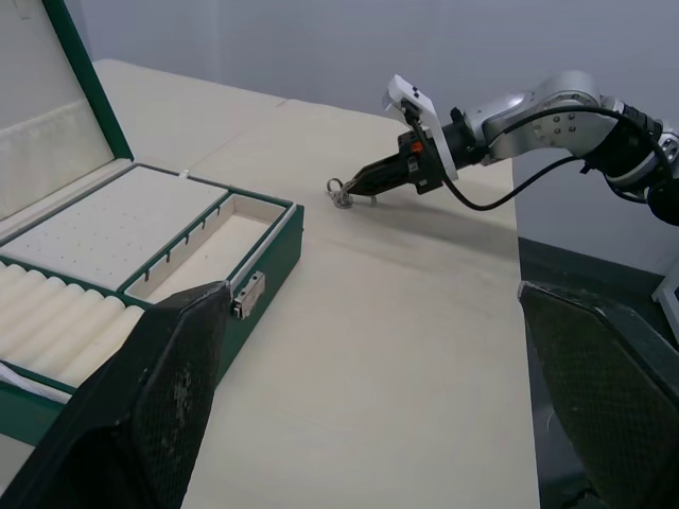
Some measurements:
1. which is deeper point 445,162 or point 634,479
point 445,162
2. In this picture, how far from the camera is point 231,252 (metres)? A rough figure will do. Just the number.
0.32
3. Please tell me the depth of point 373,292 as seen from the camera. Measure in metres. A rough figure will do. Just the number.
0.36
4. Distance of point 362,312 from the lens (metres)? A rough figure will do. Just the number.
0.34
5. What is the distance between the camera and point 585,140 (metres)? A rough figure will do. Just the number.
0.36
